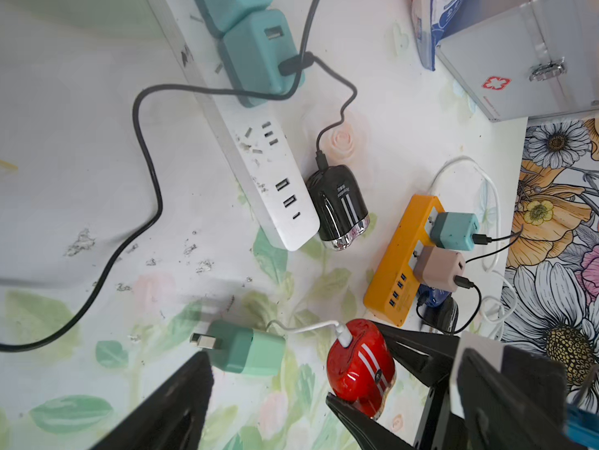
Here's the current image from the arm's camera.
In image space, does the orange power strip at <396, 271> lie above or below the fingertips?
Above
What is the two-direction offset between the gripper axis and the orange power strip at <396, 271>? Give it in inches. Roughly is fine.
Right: 3 in, down: 5 in
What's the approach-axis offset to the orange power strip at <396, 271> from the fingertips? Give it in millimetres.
197 mm
